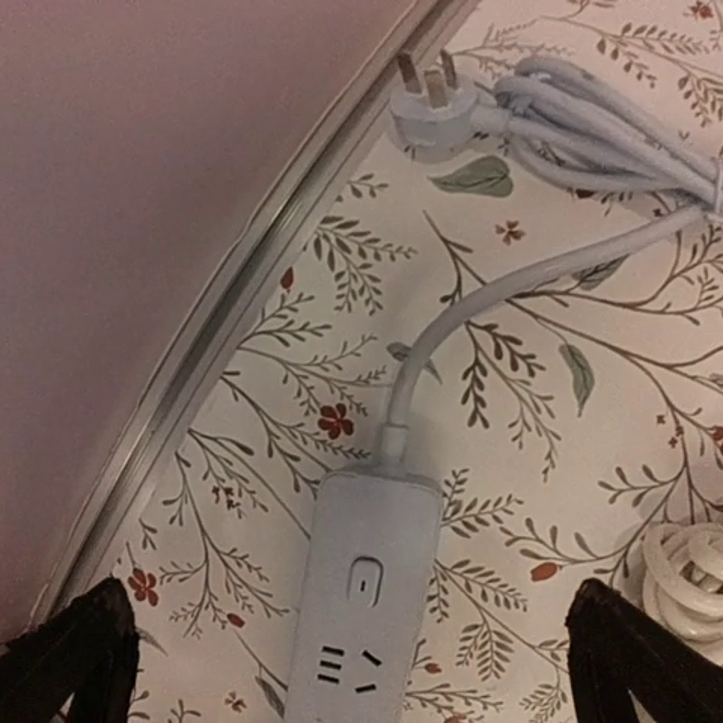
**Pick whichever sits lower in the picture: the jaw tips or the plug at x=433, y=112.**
the jaw tips

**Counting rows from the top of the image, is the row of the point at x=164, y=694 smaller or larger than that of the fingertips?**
larger

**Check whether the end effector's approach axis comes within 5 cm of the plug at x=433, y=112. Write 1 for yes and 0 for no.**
0

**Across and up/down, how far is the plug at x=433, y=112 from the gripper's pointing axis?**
right: 3.1 cm and up: 9.5 cm

